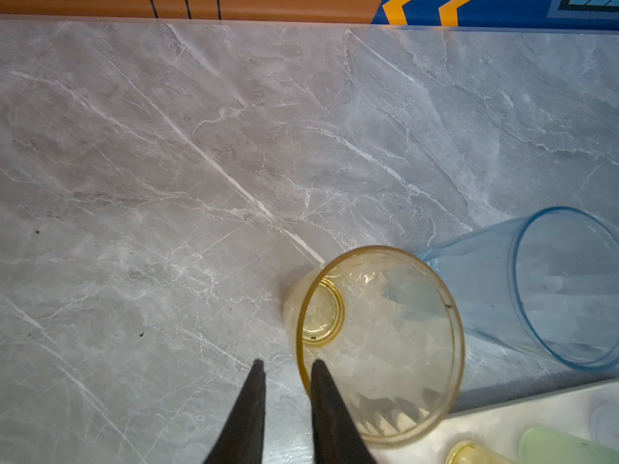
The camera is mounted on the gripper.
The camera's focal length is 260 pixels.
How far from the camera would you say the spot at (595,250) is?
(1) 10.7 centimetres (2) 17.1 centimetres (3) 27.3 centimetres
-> 2
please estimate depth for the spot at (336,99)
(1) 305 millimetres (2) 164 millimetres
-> 1
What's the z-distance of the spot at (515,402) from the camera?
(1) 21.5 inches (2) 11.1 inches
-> 2
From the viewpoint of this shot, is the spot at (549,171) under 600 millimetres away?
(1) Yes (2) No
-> 1
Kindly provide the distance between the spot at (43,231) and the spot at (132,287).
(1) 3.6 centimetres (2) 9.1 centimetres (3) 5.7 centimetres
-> 2
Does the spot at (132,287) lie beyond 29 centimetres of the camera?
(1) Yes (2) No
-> 2
